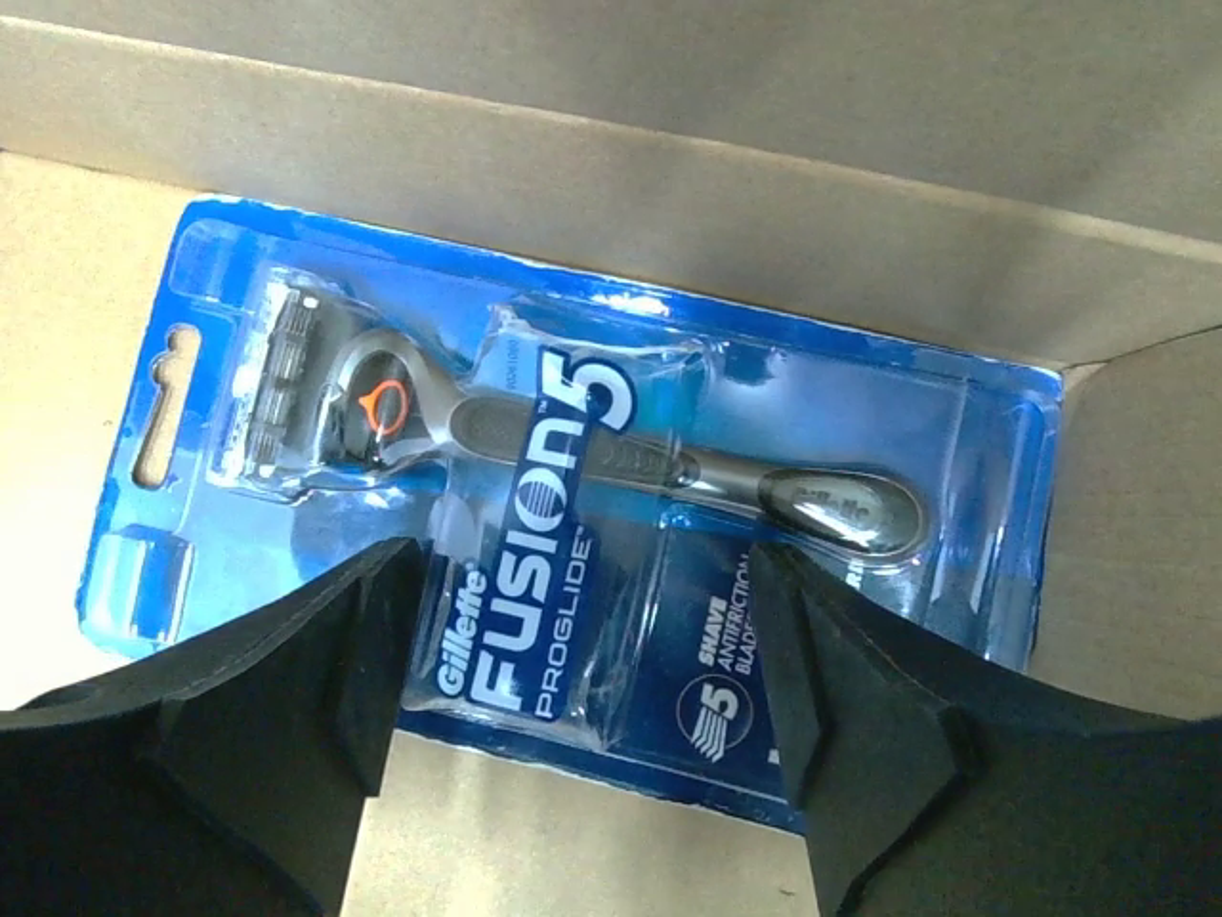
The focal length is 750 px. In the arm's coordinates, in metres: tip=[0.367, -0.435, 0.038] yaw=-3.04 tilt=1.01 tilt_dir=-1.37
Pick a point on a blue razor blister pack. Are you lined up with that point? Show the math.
Blue razor blister pack: at (573, 516)
Going straight down, the gripper lands at: (585, 562)
Offset right in the image ≈ -0.002 m
Offset up in the image ≈ 0.008 m
Image right, in the arm's axes = (cos(yaw), sin(yaw)) = (cos(-3.04), sin(-3.04)) = (-0.995, -0.101)
Image up, in the arm's axes = (-sin(yaw), cos(yaw)) = (0.101, -0.995)
Move = offset right * image right + offset up * image up = -0.002 * (-0.995, -0.101) + 0.008 * (0.101, -0.995) = (0.003, -0.008) m
Target = tip + move = (0.367, -0.435) + (0.003, -0.008) = (0.370, -0.443) m
Distance to move = sqrt(0.003^2 + (-0.008)^2) = 0.009 m
Lined up (within 0.02 m)? 0.009 < 0.02, so yes
